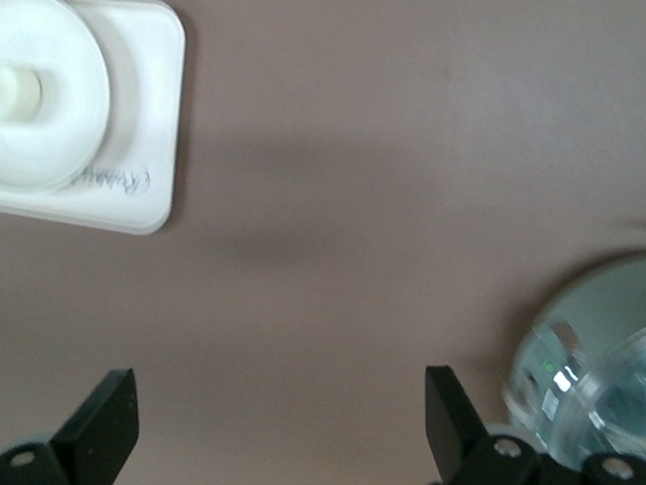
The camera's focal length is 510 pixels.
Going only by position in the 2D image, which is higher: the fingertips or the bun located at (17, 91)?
In the 2D image, the bun located at (17, 91) appears higher than the fingertips.
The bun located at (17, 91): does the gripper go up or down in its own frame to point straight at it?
Go up.
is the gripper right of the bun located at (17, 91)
yes
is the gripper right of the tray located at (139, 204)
yes
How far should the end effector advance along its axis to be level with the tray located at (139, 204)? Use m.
Still 0.348 m.
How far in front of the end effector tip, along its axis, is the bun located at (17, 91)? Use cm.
It's 33.0 cm.
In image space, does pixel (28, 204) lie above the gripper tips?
Yes.
